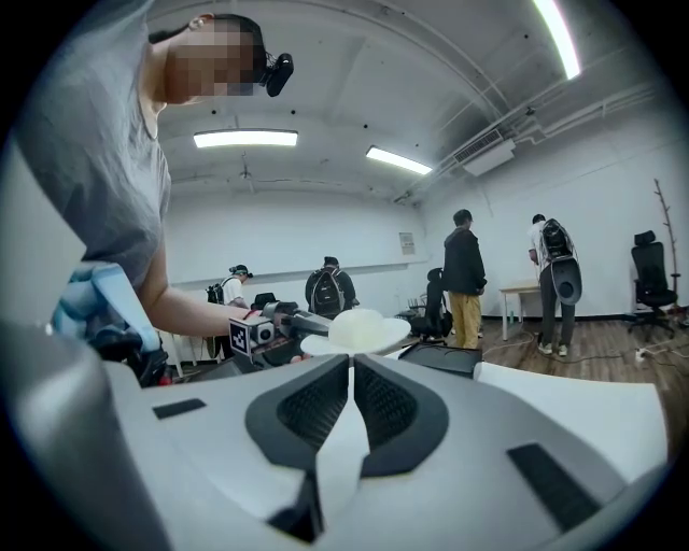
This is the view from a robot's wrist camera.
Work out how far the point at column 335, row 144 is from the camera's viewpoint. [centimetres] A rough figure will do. 217 centimetres
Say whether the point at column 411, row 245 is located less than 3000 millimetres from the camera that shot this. no
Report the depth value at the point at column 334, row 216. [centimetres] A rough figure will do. 315 centimetres
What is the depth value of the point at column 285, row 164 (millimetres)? 2369 millimetres
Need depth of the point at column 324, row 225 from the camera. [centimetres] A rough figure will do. 306 centimetres
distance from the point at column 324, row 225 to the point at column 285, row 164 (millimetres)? 1308 millimetres
